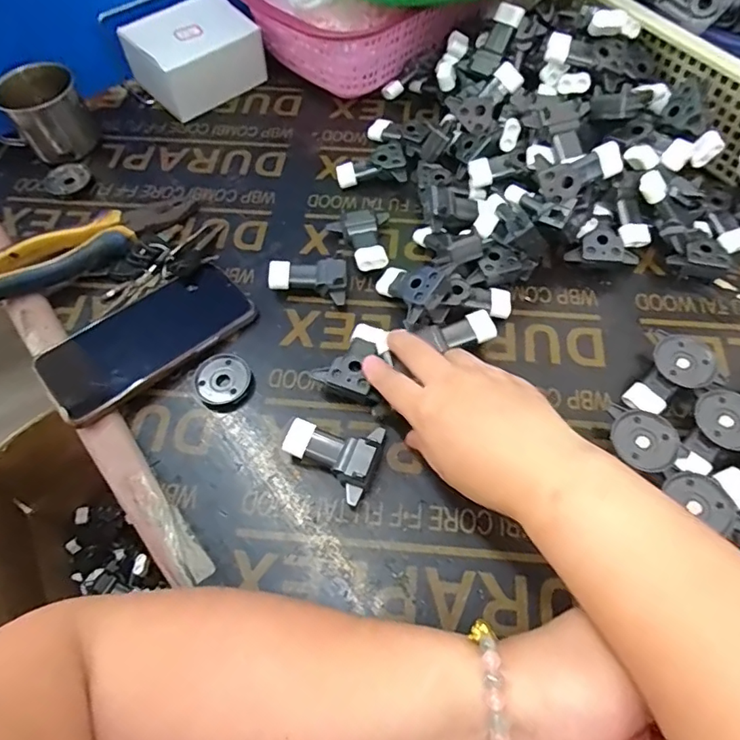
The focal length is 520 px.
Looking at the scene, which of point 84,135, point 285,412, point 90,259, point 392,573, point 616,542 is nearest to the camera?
point 616,542

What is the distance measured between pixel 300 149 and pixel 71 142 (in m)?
0.25

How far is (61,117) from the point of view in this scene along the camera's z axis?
51.2 cm

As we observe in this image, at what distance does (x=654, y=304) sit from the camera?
1.435ft

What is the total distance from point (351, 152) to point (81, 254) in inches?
10.87

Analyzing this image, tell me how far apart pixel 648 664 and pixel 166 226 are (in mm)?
473

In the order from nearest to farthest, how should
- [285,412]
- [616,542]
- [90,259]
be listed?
[616,542], [285,412], [90,259]

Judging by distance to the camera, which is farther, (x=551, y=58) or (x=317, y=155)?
(x=317, y=155)

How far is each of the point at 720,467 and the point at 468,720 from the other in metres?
0.25

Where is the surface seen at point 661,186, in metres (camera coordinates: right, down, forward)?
(0.242, -0.152, 0.425)

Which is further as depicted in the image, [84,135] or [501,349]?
[84,135]

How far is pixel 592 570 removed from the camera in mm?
232

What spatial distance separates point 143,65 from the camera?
534 millimetres

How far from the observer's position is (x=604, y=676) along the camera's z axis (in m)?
0.23

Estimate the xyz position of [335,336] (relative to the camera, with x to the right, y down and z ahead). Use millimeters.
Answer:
(-28, -28, 432)

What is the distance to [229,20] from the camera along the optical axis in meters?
0.55

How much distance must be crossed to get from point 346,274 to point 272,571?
24.2 cm

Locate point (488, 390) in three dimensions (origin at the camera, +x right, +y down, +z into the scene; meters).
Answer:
(0.069, 0.012, 0.302)

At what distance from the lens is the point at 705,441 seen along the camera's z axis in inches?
14.22

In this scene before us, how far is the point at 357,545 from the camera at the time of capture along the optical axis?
1.153ft

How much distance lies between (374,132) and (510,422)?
0.38 m

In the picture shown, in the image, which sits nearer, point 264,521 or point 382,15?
point 264,521

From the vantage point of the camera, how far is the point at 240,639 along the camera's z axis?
26.5 centimetres
